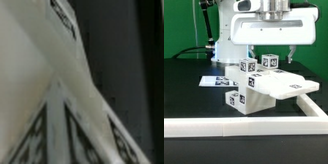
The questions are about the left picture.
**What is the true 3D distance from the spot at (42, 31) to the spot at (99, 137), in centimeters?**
3.3

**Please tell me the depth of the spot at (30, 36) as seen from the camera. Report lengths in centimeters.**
8.6

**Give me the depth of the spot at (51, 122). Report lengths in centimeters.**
6.9

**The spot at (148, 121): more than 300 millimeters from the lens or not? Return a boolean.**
False

